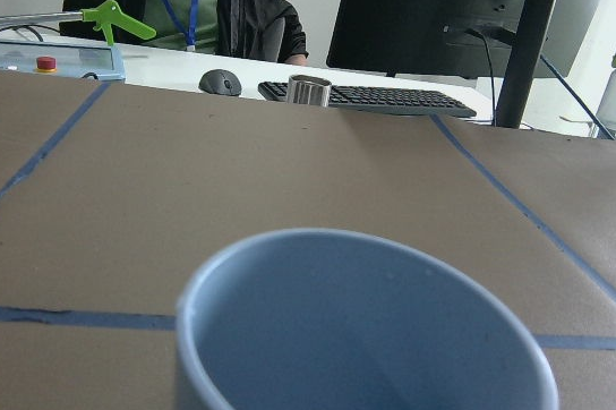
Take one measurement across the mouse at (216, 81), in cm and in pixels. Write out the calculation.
Physical span ≈ 7.9 cm
Opposite edges: (200, 79), (241, 84)
Apparent span = √((241 - 200)² + (84 - 79)²) = 41 px
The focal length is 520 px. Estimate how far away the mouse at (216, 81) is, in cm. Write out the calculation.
Depth = focal length · physical span / apparent span = 520 · 7.9 / 41 = 100.2 cm
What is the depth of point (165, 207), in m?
0.360
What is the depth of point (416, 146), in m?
0.559
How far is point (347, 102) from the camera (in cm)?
100.2
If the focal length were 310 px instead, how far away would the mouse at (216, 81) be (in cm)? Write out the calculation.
Depth = focal length · physical span / apparent span = 310 · 7.9 / 41 = 59.7 cm
